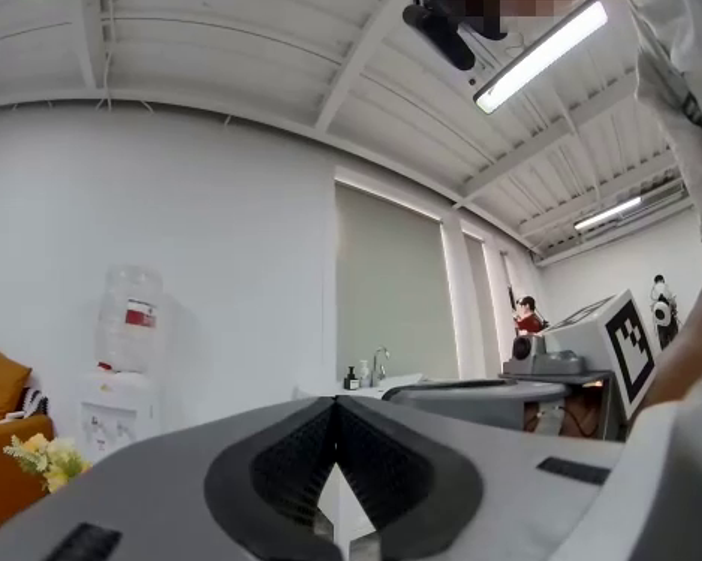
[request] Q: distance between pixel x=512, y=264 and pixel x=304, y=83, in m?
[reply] Estimated: 4.047 metres.
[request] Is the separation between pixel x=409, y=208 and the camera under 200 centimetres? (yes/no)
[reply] No
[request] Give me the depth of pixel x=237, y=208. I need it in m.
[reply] Estimated at 1.393 metres.
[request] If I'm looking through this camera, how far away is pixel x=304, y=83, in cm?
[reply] I'd say 148.6 centimetres.
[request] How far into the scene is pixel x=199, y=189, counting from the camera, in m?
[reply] About 1.292 metres.
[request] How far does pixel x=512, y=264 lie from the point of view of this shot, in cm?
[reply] It's 356.8 centimetres away.
